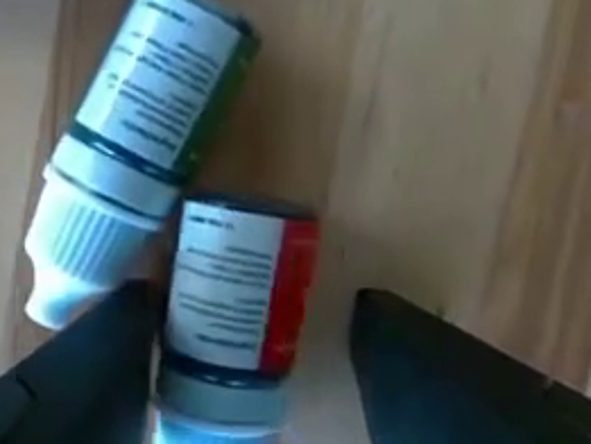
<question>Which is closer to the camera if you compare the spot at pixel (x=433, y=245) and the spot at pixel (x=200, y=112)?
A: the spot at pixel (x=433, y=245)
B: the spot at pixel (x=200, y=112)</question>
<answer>B</answer>
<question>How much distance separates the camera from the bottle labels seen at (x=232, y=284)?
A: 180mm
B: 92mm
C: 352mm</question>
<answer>B</answer>
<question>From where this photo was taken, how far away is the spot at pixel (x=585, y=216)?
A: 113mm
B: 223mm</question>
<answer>A</answer>
